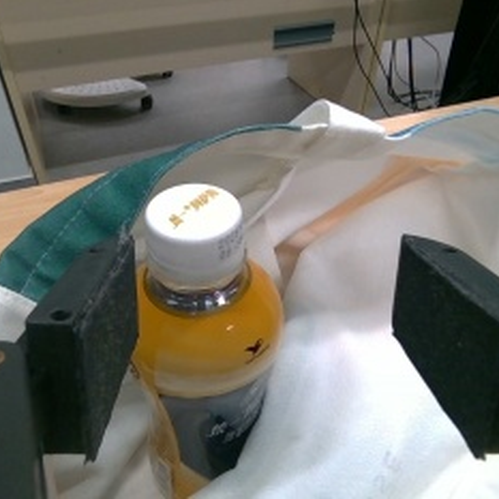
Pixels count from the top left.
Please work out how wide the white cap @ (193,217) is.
2.8 cm.
